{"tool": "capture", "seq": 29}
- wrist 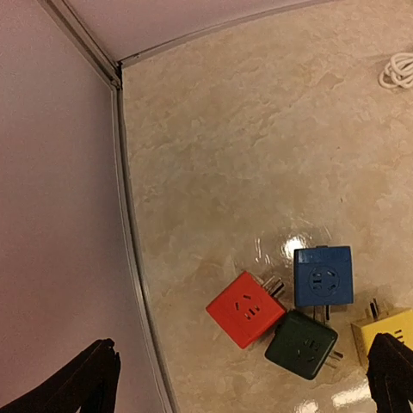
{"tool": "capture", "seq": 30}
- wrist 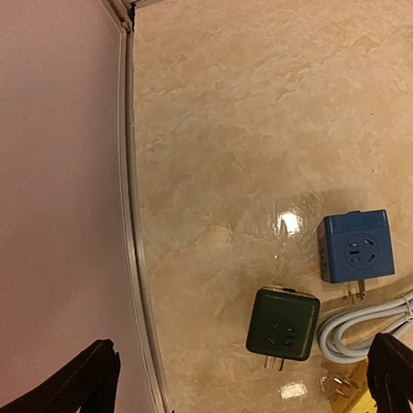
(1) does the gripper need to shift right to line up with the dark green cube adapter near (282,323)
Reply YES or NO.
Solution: YES.
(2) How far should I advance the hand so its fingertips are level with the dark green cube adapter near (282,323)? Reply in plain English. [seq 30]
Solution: Approx. 111 millimeters.
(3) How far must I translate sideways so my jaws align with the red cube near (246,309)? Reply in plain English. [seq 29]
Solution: For the red cube near (246,309): 7 millimeters right.
